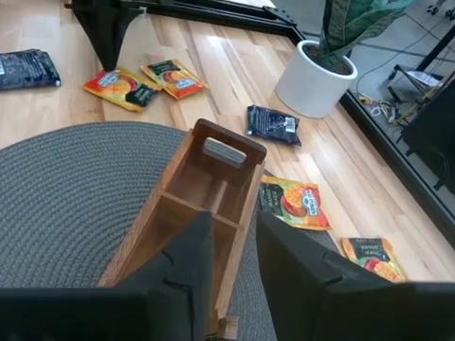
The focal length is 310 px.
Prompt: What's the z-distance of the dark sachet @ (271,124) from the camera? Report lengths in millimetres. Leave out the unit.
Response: 408

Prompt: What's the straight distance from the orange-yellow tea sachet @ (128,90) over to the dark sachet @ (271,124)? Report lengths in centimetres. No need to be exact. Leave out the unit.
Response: 19

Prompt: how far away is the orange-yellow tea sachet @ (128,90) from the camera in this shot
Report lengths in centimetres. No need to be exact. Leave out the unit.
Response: 37

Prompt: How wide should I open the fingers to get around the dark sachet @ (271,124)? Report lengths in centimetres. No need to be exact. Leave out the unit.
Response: 6

